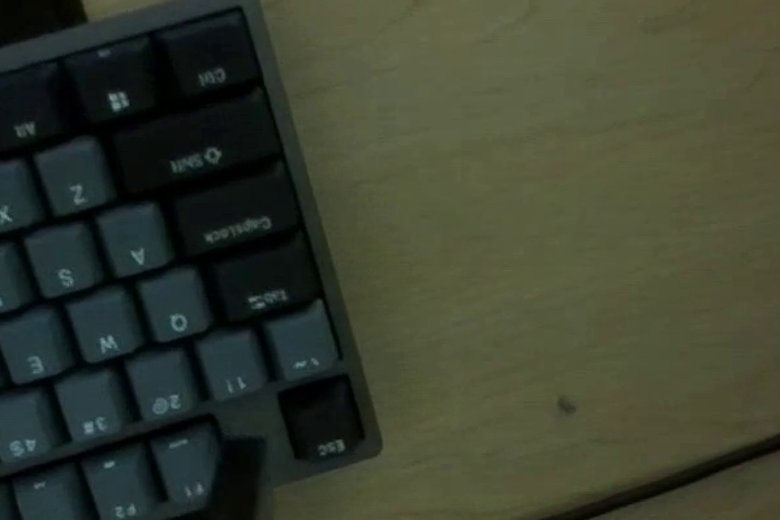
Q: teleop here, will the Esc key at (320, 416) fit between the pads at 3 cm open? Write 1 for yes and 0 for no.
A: 1
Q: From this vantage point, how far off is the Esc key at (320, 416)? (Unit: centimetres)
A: 26.4 cm, roughly.
